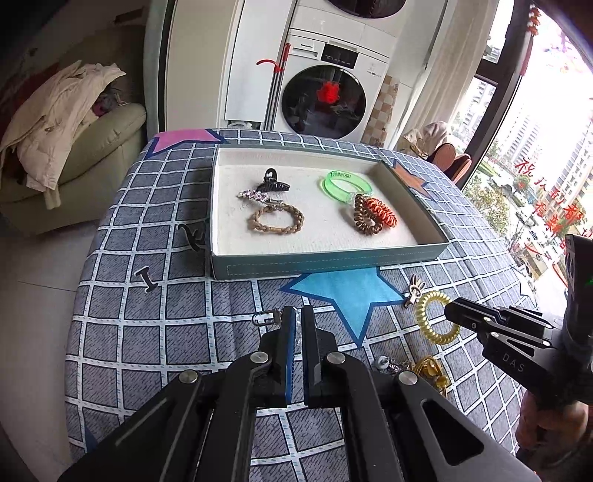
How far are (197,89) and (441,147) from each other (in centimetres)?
112.7

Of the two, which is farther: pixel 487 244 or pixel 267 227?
pixel 487 244

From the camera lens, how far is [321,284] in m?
0.223

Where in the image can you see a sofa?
(74, 178)

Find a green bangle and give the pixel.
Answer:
[347, 185]

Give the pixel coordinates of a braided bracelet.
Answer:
(276,221)

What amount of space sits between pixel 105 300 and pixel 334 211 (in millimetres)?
287

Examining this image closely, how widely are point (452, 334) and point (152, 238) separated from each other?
32.0 centimetres

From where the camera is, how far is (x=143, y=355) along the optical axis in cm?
14.1

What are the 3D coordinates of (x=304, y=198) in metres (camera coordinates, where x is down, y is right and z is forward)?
(-0.074, 0.007, 0.301)

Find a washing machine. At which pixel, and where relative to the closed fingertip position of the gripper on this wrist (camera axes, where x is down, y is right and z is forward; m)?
(326,96), offset (-0.927, 0.158, 0.947)

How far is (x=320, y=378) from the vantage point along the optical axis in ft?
0.221

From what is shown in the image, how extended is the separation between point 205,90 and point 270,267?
0.970 meters

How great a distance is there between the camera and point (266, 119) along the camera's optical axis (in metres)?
0.988

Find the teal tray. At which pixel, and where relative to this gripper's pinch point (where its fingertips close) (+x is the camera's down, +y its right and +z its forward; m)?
(334, 260), offset (-0.029, 0.034, 0.086)

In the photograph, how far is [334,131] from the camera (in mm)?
1262

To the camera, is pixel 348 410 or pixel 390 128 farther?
pixel 390 128

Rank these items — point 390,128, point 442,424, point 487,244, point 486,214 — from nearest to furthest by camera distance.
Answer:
point 442,424 < point 487,244 < point 390,128 < point 486,214

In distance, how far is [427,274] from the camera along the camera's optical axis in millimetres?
267

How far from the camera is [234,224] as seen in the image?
246 mm

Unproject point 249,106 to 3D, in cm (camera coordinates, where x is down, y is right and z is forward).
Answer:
(-85.1, -28.7, 110.3)

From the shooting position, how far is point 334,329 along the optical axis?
0.638 feet
